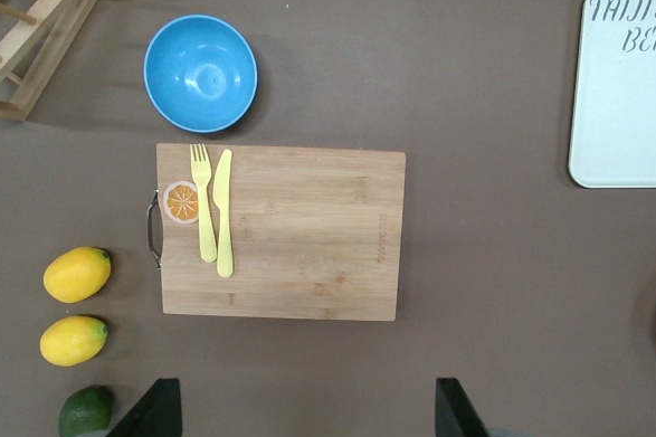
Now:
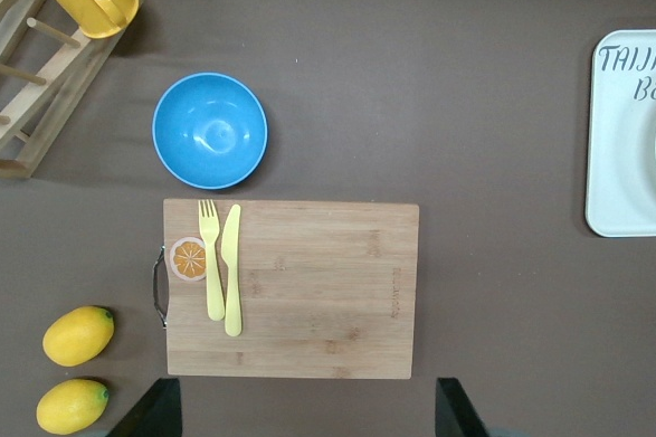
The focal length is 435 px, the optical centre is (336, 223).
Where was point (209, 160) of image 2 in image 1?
[200, 104]
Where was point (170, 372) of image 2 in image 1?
[165, 311]
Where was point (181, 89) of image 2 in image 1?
[172, 32]
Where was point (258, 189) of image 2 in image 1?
[249, 134]
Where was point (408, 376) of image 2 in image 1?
[392, 318]
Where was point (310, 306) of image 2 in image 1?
[298, 250]
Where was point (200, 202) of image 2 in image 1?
[192, 147]
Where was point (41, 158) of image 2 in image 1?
[35, 100]
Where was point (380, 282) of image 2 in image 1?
[367, 227]
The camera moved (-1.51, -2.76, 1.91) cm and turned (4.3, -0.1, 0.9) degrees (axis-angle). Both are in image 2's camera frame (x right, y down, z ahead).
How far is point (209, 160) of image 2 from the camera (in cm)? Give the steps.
Match in image 1: (200, 104)
Lens distortion: small
Without the rotation = (200, 104) rotated by (-4.3, 0.1, -0.9) degrees = (202, 141)
Disparity in y = 141 − 160 = -19 px
Pixels from centre = 141 − 223 = -82 px
Depth = (focal length × move down − pixels from centre × move ahead) ÷ disparity = (435 × (-2.76) − (-82) × 1.91) ÷ (-19) = (-1200.6 − (-156.62)) ÷ (-19) = -1043.98 ÷ (-19) = 54.9 cm
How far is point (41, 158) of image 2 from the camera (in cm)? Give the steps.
Match in image 1: (35, 100)
Lens distortion: small
Without the rotation = (35, 100) rotated by (-4.3, 0.1, -0.9) degrees = (40, 139)
Disparity in y = 139 − 158 = -19 px
Pixels from centre = 139 − 223 = -84 px
Depth = (focal length × move down − pixels from centre × move ahead) ÷ disparity = (435 × (-2.76) − (-84) × 1.91) ÷ (-19) = (-1200.6 − (-160.44)) ÷ (-19) = -1040.16 ÷ (-19) = 54.7 cm
